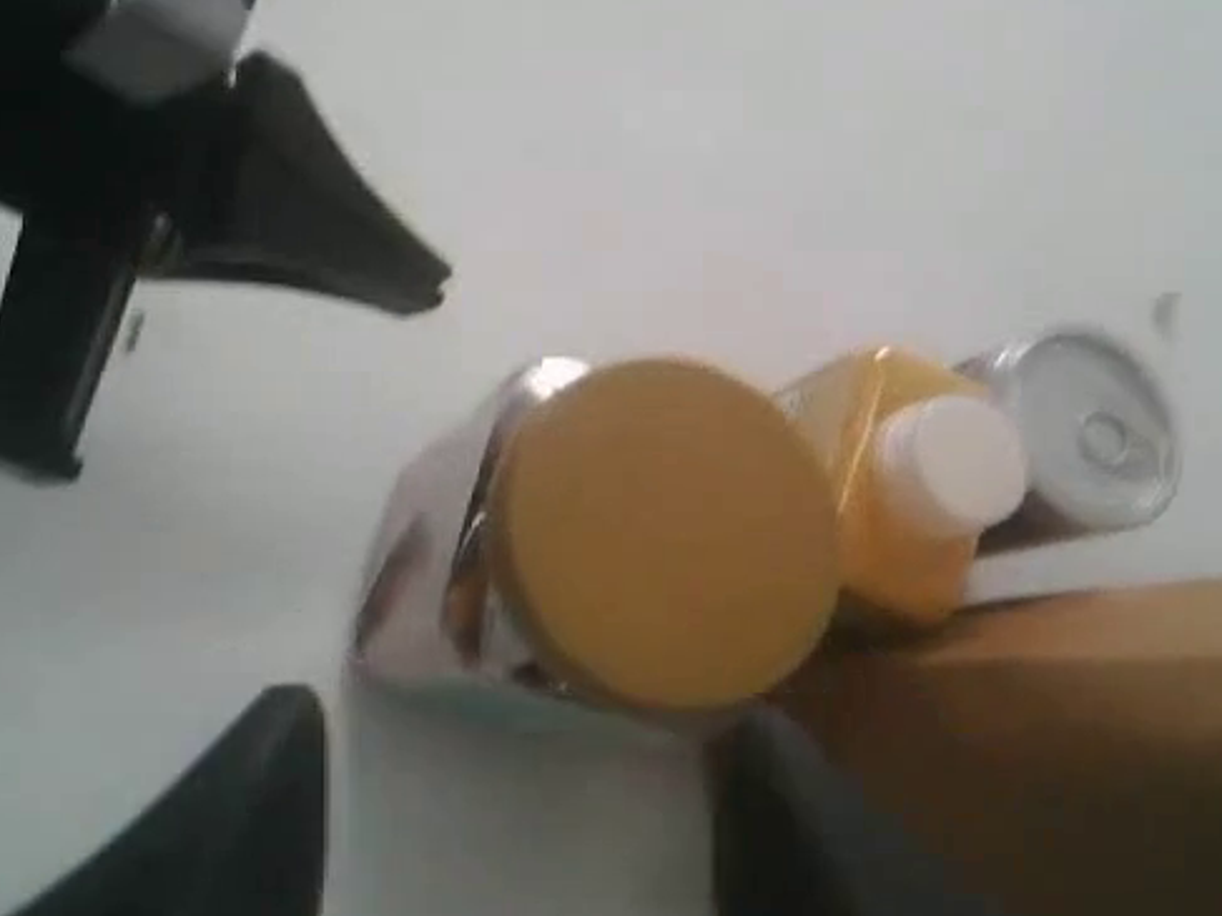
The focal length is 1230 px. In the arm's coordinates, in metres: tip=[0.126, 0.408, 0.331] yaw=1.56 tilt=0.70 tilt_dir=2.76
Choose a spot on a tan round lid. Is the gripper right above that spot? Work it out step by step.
Tan round lid: at (661, 500)
Going straight down, the gripper lands at: (237, 829)
Offset right in the picture: about 0.079 m
Offset up in the picture: about 0.078 m
Picture right, in the arm's axes = (cos(yaw), sin(yaw)) = (cos(1.56), sin(1.56)) = (0.011, 1.000)
Picture up, in the arm's axes = (-sin(yaw), cos(yaw)) = (-1.000, 0.011)
Move = offset right * picture right + offset up * picture up = 0.079 * (0.011, 1.000) + 0.078 * (-1.000, 0.011) = (-0.077, 0.080) m
Target = tip + move = (0.126, 0.408) + (-0.077, 0.080) = (0.049, 0.488) m
Distance to move = sqrt((-0.077)^2 + 0.080^2) = 0.111 m
Lined up (within 0.02 m)? 0.111 >= 0.02, so no
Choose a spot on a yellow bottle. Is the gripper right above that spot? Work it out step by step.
Yellow bottle: at (924, 458)
Going straight down, the gripper lands at: (237, 829)
Offset right in the picture: about 0.164 m
Offset up in the picture: about 0.101 m
Picture right, in the arm's axes = (cos(yaw), sin(yaw)) = (cos(1.56), sin(1.56)) = (0.011, 1.000)
Picture up, in the arm's axes = (-sin(yaw), cos(yaw)) = (-1.000, 0.011)
Move = offset right * picture right + offset up * picture up = 0.164 * (0.011, 1.000) + 0.101 * (-1.000, 0.011) = (-0.099, 0.165) m
Target = tip + move = (0.126, 0.408) + (-0.099, 0.165) = (0.027, 0.573) m
Distance to move = sqrt((-0.099)^2 + 0.165^2) = 0.192 m
Lined up (within 0.02 m)? 0.192 >= 0.02, so no
